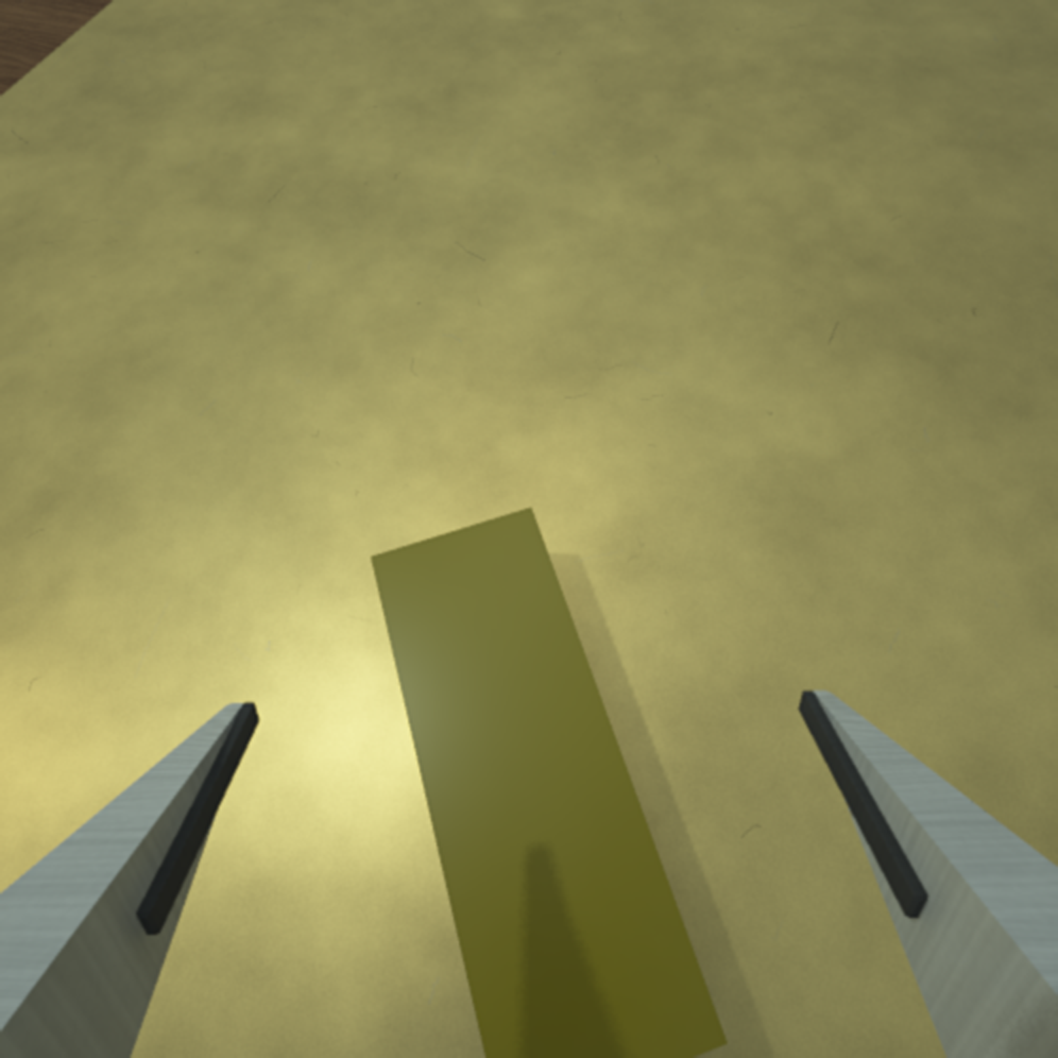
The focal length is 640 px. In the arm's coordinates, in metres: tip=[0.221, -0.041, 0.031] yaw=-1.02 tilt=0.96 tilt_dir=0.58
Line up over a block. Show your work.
Block: at (535, 809)
Spot straight below the gripper: (544, 763)
Gap right in the image ≈ -0.002 m
Gap up in the image ≈ -0.011 m
Image right, in the arm's axes = (cos(yaw), sin(yaw)) = (cos(-1.02), sin(-1.02)) = (0.523, -0.852)
Image up, in the arm's axes = (-sin(yaw), cos(yaw)) = (0.852, 0.523)
Move = gap right × image right + gap up × image up = -0.002 × (0.523, -0.852) + (-0.011) × (0.852, 0.523) = (-0.010, -0.004) m
Goal = tip + move = (0.221, -0.041) + (-0.010, -0.004) = (0.211, -0.045) m
Distance to move = √((-0.010)² + (-0.004)²) = 0.011 m
Lined up before the move (within 0.02 m)? 0.011 < 0.02, so yes
